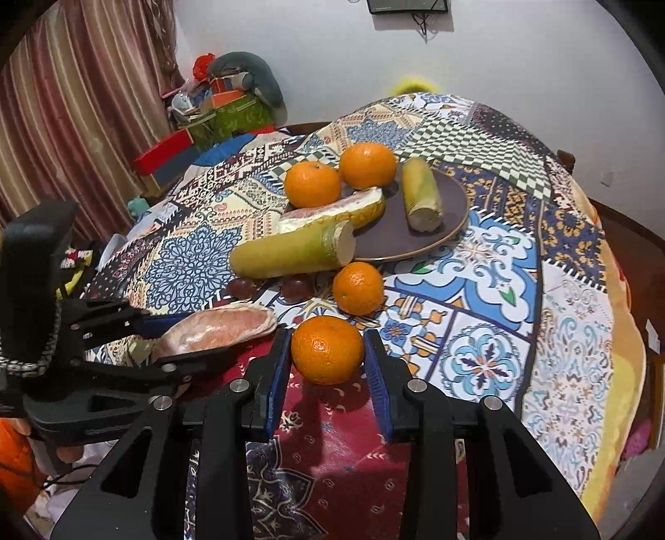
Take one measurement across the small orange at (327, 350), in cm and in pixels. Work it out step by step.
Real size ≈ 3.1 cm
Endpoints: (327, 315), (327, 385)
Size in pixels = 385 - 315 = 70 px
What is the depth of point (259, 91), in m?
1.32
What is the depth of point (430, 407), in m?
0.07
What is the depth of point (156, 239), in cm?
34.9
